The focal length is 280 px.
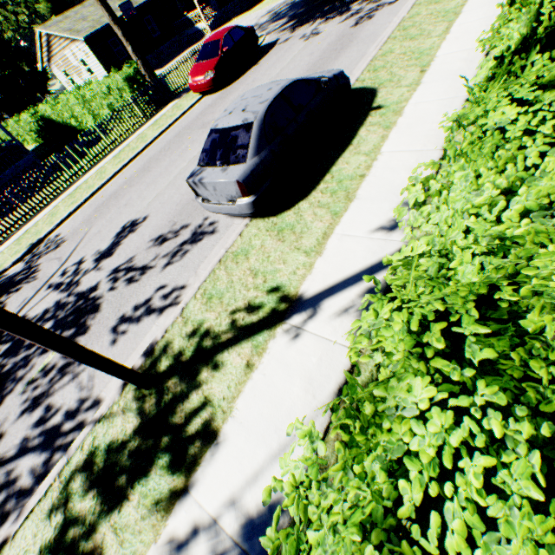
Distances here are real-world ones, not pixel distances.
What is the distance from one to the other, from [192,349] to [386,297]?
3.55 m

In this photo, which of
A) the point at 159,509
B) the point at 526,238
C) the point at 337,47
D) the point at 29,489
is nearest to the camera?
the point at 526,238

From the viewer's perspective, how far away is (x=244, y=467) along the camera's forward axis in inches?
119

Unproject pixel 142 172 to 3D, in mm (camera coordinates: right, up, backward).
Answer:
(-5159, 4031, -10617)

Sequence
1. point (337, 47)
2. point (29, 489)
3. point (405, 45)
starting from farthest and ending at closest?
point (337, 47), point (405, 45), point (29, 489)

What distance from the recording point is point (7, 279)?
9.18 metres

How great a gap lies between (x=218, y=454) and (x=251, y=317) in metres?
1.78

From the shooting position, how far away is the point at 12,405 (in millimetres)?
5277

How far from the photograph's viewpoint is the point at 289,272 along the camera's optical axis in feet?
14.7

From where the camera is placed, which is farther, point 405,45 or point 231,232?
point 405,45

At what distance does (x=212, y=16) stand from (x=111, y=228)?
1284 inches

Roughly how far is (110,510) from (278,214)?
5.02 meters

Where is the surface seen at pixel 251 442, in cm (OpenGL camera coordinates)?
(-29, -188, -315)

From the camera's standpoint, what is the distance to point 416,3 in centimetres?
1005

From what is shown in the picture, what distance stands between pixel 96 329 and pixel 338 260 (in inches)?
199

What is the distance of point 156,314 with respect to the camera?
530 centimetres

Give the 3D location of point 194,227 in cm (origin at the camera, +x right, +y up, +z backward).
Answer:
(-199, 120, -668)

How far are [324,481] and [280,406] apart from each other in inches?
87.1

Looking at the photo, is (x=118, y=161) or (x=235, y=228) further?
(x=118, y=161)

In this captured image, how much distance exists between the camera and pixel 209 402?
3.64 meters

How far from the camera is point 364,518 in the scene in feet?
3.59

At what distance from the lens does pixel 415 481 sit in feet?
3.37

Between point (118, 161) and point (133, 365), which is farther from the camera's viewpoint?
point (118, 161)
